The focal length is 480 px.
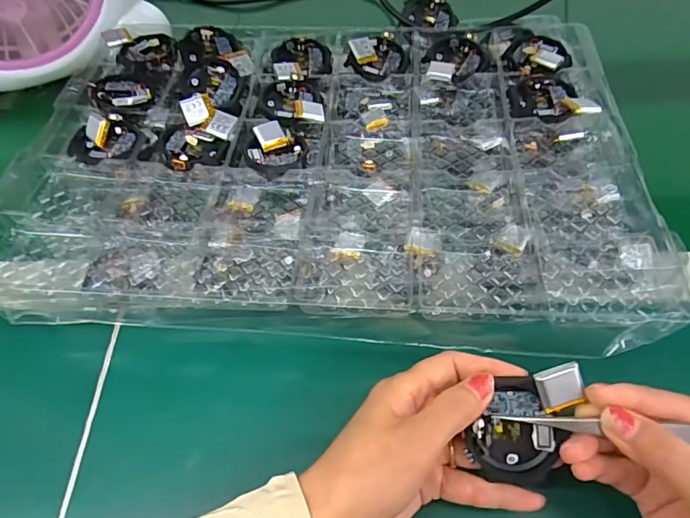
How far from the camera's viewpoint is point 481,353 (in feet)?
0.86

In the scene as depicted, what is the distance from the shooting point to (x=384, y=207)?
33.8 cm

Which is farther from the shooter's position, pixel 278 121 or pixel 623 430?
pixel 278 121

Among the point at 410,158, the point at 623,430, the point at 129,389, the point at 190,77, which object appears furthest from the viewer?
the point at 190,77

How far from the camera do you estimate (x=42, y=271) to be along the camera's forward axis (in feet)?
1.01

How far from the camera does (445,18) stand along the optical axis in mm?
461

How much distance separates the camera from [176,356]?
315mm

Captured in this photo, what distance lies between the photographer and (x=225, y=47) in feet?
1.46

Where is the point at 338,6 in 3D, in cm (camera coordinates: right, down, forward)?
(-0.7, -31.1, 59.1)

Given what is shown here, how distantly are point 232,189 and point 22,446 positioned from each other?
0.30 meters

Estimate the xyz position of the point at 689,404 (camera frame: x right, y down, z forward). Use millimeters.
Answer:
(157, 66, 219)

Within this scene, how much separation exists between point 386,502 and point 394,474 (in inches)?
0.49

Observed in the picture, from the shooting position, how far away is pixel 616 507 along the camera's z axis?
0.834 feet

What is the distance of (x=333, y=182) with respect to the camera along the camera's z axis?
13.98 inches

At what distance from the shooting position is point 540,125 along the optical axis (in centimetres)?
36.9

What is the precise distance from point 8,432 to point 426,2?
542mm

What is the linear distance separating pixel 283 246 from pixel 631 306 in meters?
0.21

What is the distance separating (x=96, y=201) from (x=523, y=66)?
14.21 inches

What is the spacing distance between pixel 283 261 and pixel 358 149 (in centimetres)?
12.8

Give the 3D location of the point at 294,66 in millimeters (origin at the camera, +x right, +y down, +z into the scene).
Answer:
(-44, -167, 416)

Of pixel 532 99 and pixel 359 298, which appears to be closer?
pixel 359 298

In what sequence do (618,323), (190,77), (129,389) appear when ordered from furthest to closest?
(190,77) > (129,389) > (618,323)

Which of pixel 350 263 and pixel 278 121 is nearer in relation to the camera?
pixel 350 263
